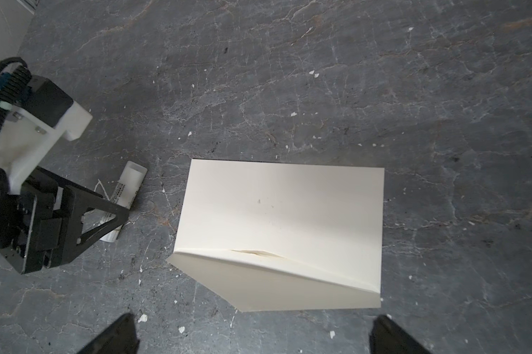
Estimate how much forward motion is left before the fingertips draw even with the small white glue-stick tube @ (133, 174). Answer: 219 mm from the fingertips.
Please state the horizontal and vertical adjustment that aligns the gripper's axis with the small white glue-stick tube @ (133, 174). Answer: Shift 150 mm to the left and 34 mm down.
